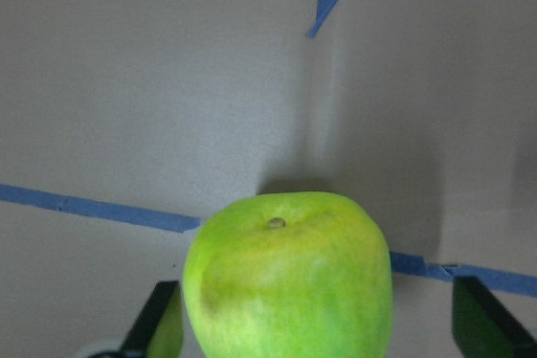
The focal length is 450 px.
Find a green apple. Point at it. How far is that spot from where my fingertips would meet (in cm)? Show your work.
Where the fingertips would meet: at (314, 288), depth ≈ 16.0 cm
Green apple: at (286, 279), depth ≈ 14.7 cm
Ahead = object depth - fingertip depth = 14.7 - 16.0 = -1.3 cm
Right of the fingertips ≈ -1.0 cm
Down from the fingertips ≈ -0.8 cm
Total distance = √(ahead² + right² + down²) = √((-1.3)² + (-1.0)² + (-0.8)²) = 1.8 cm
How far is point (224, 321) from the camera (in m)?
0.15
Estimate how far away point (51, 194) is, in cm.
24.9
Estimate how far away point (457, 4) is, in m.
0.18
